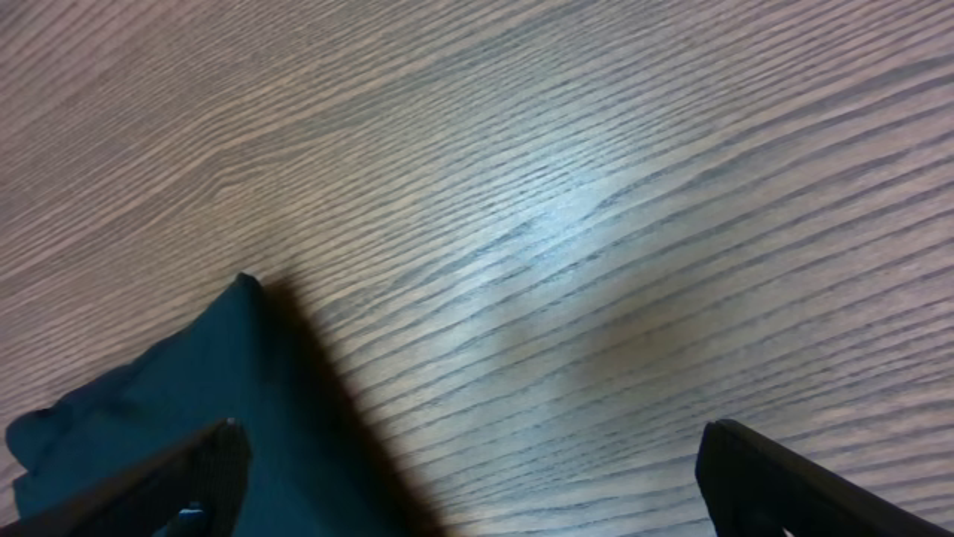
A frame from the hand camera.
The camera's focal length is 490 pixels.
Q1. The distance from the gripper fingertips to the dark fabric at <227, 370> is what in inches? Reply in plain English.
A1. It measures 6.4 inches.

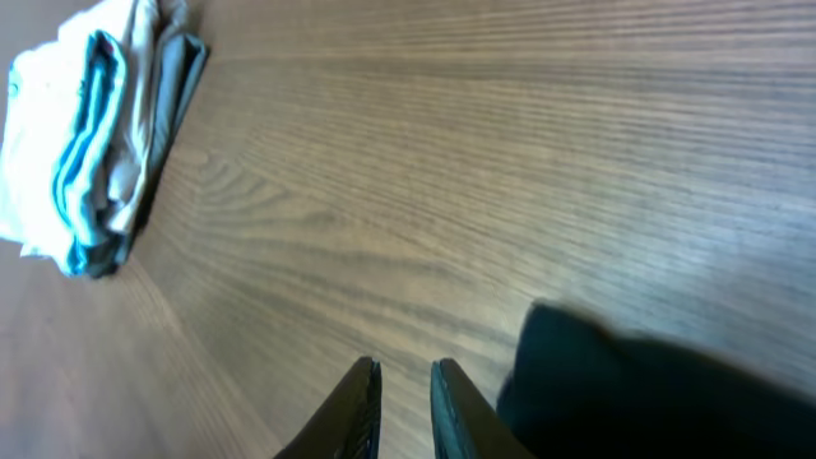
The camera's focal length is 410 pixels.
Q2. The distance from the gripper fingertips to the dark fabric at <607, 394> is what in inches? Reply in plain English.
A2. It measures 2.8 inches.

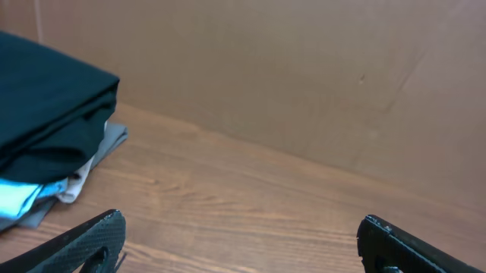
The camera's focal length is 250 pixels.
Q3. The distance from the gripper fingertips to the dark fabric at <58, 92> is what in inches? Reply in plain English.
A3. It measures 12.7 inches.

